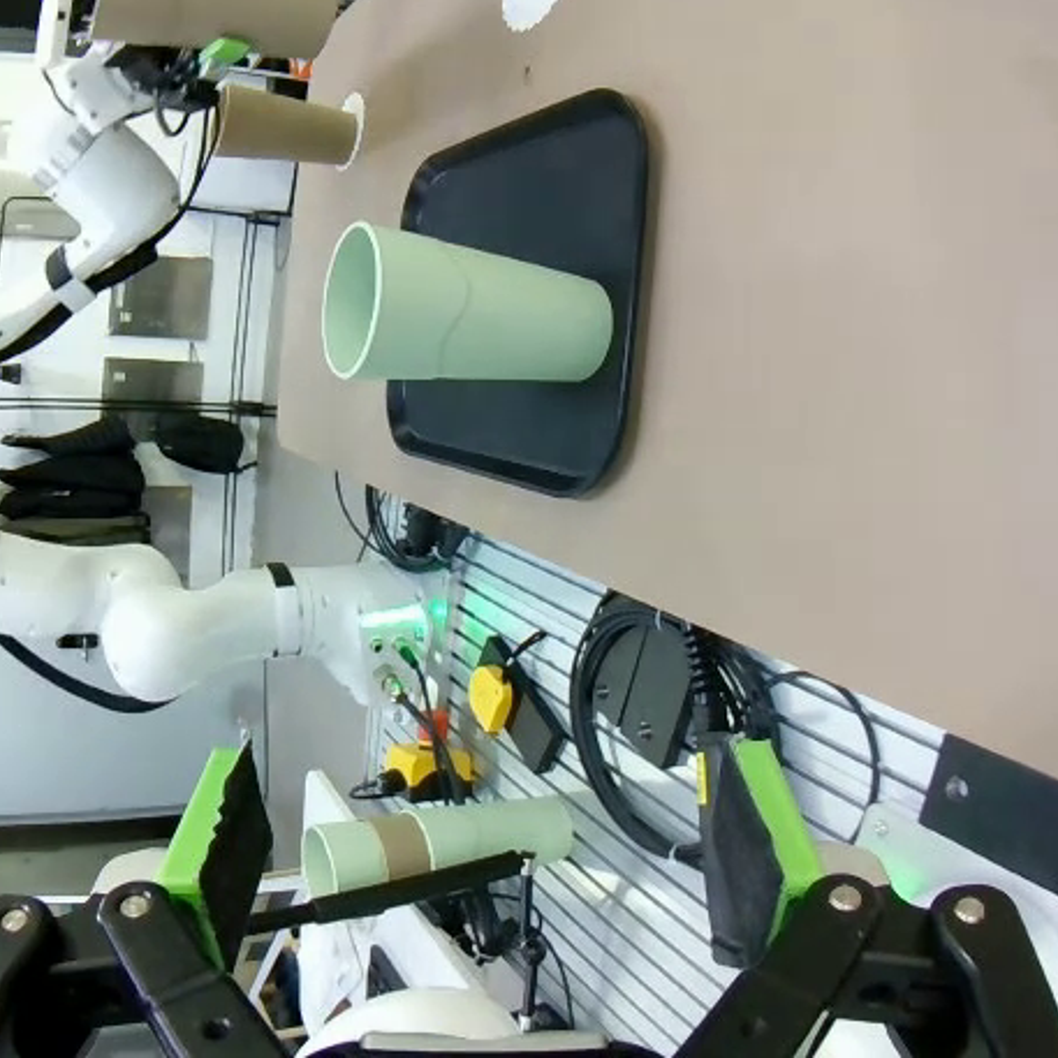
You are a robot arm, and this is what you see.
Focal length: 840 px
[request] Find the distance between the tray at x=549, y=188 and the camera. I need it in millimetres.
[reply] Roughly 549 mm.
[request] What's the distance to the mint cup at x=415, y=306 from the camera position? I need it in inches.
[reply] Roughly 16.5 in.
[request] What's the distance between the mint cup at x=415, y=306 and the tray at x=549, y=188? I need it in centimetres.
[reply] Roughly 19.7 cm.
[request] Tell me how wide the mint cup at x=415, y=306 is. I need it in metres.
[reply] Roughly 0.074 m.
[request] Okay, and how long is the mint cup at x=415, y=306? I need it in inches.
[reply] Roughly 6.8 in.
